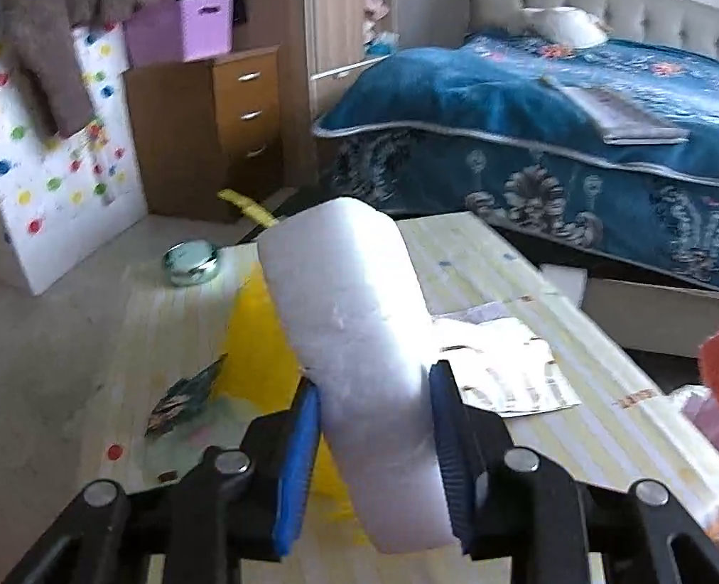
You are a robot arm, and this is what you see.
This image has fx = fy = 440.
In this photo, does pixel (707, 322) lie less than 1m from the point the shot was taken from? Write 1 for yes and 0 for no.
1

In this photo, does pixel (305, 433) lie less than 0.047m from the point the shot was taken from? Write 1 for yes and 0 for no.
0

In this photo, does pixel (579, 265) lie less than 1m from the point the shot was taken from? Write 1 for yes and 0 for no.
1

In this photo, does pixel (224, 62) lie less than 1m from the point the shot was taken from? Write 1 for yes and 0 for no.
0

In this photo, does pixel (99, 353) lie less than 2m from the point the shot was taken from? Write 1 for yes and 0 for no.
1

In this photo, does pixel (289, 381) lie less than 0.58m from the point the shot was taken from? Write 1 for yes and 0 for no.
1

